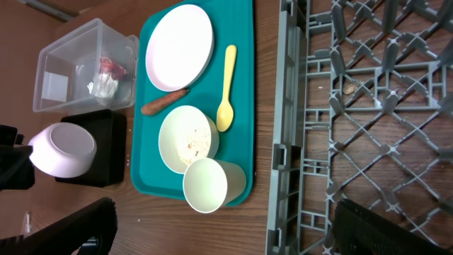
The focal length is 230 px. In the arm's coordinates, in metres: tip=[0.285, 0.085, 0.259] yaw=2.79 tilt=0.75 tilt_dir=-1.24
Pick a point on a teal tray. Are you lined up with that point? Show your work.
Teal tray: pixel (156, 181)
Spot straight below the gripper: (319, 174)
Error right in the picture ≈ -0.329 m
Error up in the picture ≈ -0.031 m
Picture right, in the arm's axes = (cos(yaw), sin(yaw)) = (cos(2.79), sin(2.79)) = (-0.939, 0.344)
Picture up, in the arm's axes = (-sin(yaw), cos(yaw)) = (-0.344, -0.939)
Move = error right × picture right + error up × picture up = -0.329 × (-0.939, 0.344) + (-0.031) × (-0.344, -0.939) = (0.320, -0.084) m
Goal = tip + move = (0.285, 0.085) + (0.320, -0.084) = (0.605, 0.001) m
Length of the move = √(0.320² + (-0.084)²) = 0.331 m
Lined up (within 0.02 m)? 0.331 ≥ 0.02, so no
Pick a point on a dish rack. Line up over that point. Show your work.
Dish rack: pixel (392, 95)
Spot straight below the gripper: (319, 174)
Error right in the picture ≈ 0.080 m
Error up in the picture ≈ 0.081 m
Picture right, in the arm's axes = (cos(yaw), sin(yaw)) = (cos(2.79), sin(2.79)) = (-0.939, 0.344)
Picture up, in the arm's axes = (-sin(yaw), cos(yaw)) = (-0.344, -0.939)
Move = error right × picture right + error up × picture up = 0.080 × (-0.939, 0.344) + 0.081 × (-0.344, -0.939) = (-0.103, -0.049) m
Goal = tip + move = (0.285, 0.085) + (-0.103, -0.049) = (0.182, 0.036) m
Length of the move = √((-0.103)² + (-0.049)²) = 0.114 m
Lined up already (within 0.02 m)? 0.114 ≥ 0.02, so no
